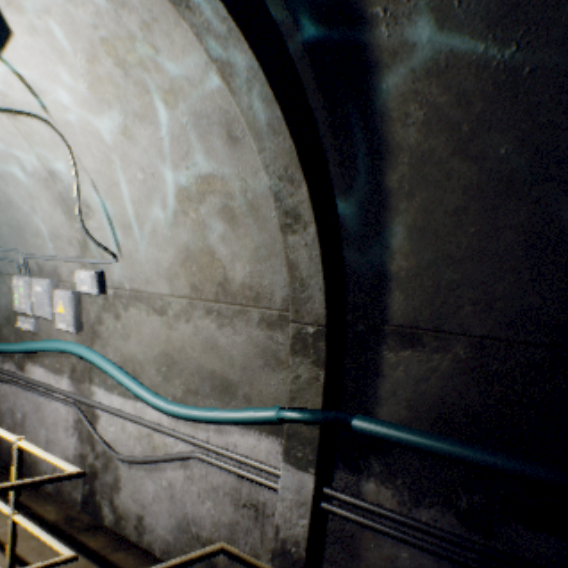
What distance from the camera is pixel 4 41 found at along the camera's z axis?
372 cm

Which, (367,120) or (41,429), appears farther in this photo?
(41,429)

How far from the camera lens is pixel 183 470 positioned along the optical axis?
176 inches

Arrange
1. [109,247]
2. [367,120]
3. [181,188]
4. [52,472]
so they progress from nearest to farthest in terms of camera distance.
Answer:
1. [367,120]
2. [181,188]
3. [109,247]
4. [52,472]

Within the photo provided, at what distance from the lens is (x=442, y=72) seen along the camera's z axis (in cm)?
266

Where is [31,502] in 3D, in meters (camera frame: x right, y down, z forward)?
(-2.55, 2.21, 5.26)

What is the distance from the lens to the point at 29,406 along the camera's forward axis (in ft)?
19.5

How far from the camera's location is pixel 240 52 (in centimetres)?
275

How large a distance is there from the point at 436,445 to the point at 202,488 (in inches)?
80.5

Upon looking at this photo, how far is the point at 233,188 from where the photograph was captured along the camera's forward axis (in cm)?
376

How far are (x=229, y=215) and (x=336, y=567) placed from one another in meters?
2.42

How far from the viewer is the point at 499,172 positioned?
279 cm

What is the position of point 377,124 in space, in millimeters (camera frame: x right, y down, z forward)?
(433, -745, 2972)

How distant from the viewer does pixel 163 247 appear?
443 cm

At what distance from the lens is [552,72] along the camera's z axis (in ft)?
8.05

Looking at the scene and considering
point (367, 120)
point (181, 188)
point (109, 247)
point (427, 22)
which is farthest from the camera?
point (109, 247)

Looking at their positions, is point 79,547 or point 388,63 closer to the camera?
point 388,63

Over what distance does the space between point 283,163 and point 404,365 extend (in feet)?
4.36

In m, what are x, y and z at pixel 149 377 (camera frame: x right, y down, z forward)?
(-1.17, 0.82, 4.75)

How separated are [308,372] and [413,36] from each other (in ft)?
6.04

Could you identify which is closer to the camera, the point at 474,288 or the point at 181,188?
the point at 474,288

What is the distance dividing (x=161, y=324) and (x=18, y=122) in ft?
6.38

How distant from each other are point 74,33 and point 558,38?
250 cm
